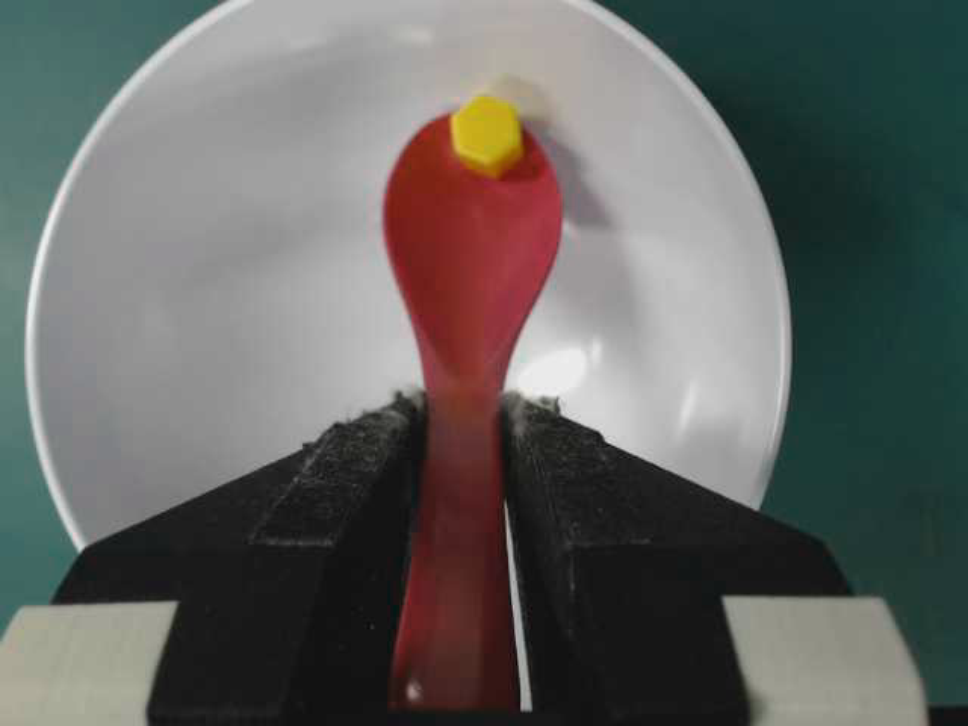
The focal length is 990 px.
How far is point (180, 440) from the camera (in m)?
0.223
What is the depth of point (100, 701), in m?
0.077
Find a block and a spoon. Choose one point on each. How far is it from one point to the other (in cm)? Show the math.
Block: pixel (487, 136), depth ≈ 19.7 cm
Spoon: pixel (472, 257), depth ≈ 18.5 cm
Offset in the image plane ≈ 2.6 cm
Depth offset = 19.7 - 18.5 = 1.2 cm
Distance = √(offset in the image plane² + depth offset²) = √(2.6² + 1.2²) = 2.9 cm
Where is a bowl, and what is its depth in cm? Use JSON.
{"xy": [214, 273], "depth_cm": 22.5}
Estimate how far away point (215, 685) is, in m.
0.077
